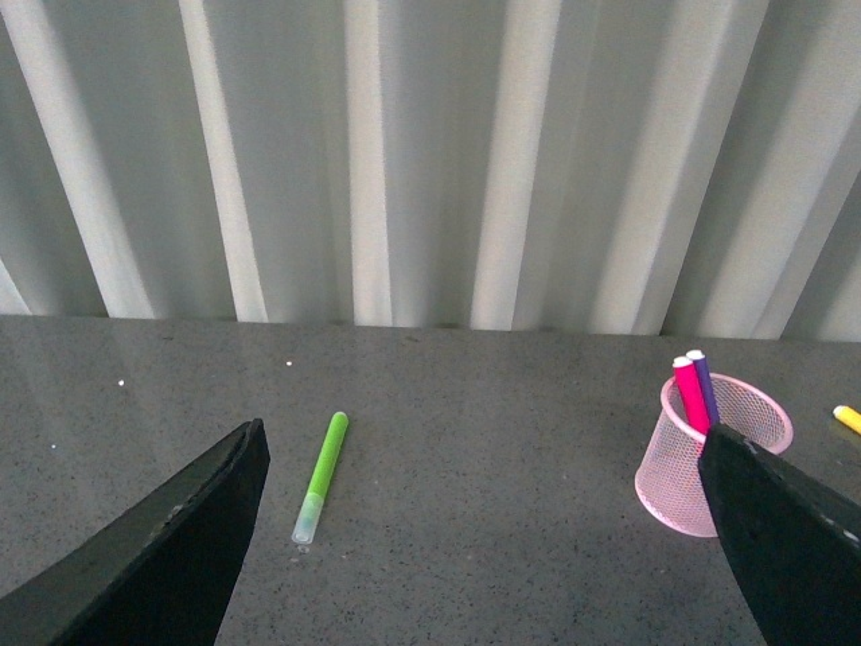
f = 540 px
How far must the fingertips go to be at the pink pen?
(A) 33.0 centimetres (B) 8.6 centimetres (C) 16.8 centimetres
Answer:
A
